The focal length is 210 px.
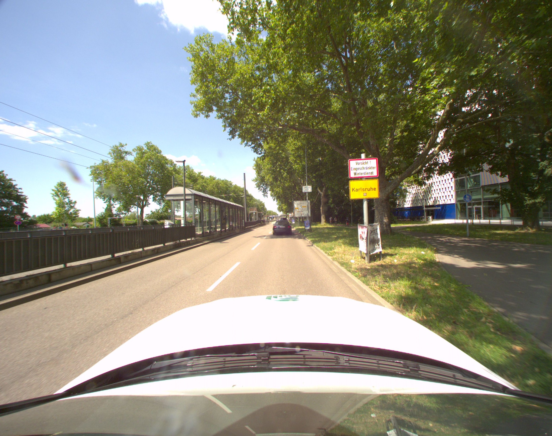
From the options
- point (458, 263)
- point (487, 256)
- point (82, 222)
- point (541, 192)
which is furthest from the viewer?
point (82, 222)

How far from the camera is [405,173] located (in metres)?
12.1

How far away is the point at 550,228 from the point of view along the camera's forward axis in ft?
58.1

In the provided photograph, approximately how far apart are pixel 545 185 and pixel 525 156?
14.9 ft

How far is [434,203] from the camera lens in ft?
139

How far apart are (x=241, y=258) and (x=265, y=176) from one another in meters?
37.2

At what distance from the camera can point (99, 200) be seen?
43001 millimetres

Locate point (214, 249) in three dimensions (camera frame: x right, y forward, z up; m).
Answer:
(-3.58, 11.24, -1.76)

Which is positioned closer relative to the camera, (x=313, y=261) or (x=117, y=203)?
(x=313, y=261)

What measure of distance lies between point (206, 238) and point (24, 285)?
10.3m

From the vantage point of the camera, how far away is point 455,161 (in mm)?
20089

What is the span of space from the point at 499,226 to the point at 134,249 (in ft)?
104

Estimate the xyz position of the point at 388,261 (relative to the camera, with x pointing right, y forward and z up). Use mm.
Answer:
(3503, 6658, -1438)

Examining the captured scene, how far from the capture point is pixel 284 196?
5607 cm

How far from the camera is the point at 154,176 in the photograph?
143ft

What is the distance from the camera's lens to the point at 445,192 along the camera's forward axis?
39.7 m

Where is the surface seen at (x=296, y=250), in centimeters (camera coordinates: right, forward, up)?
(86, 1054, -169)

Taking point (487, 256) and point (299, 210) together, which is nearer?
point (487, 256)

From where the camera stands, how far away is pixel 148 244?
8.39 metres

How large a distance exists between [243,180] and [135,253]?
26506 millimetres

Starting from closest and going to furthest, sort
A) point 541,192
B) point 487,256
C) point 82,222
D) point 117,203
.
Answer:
1. point 487,256
2. point 541,192
3. point 117,203
4. point 82,222

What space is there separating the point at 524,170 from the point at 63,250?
97.4ft

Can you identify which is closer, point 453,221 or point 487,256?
point 487,256
